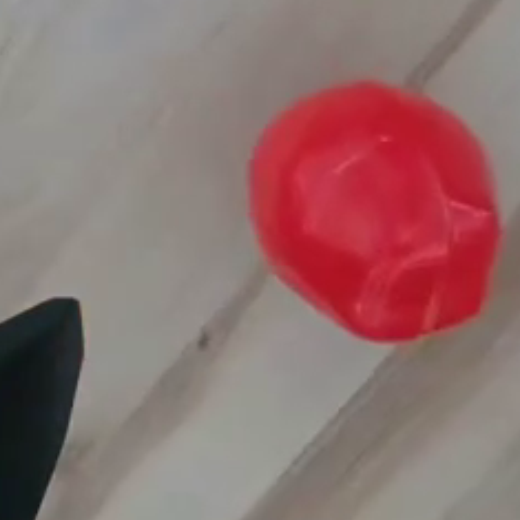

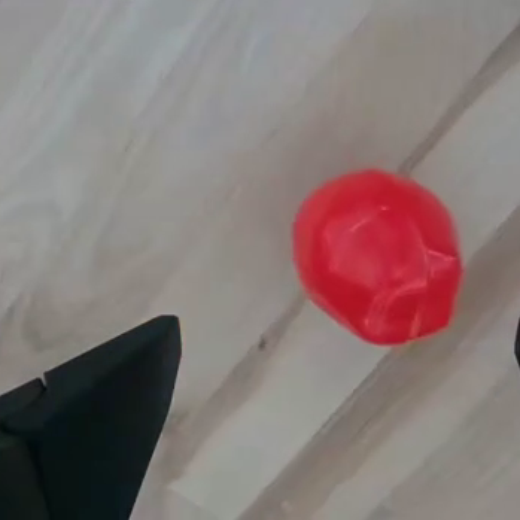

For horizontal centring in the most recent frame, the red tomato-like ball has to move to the left.
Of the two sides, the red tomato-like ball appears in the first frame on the right.
